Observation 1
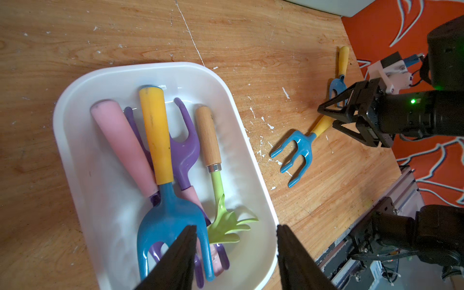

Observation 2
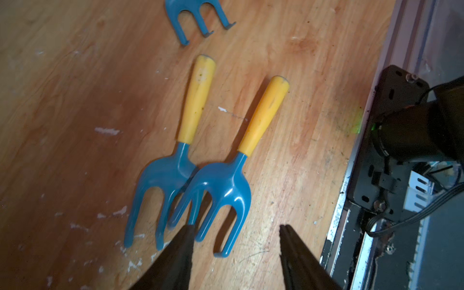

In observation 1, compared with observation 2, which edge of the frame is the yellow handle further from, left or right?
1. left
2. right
2
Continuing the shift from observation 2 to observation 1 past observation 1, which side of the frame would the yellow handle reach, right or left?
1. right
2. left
2
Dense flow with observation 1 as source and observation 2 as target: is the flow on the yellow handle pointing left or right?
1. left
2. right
2
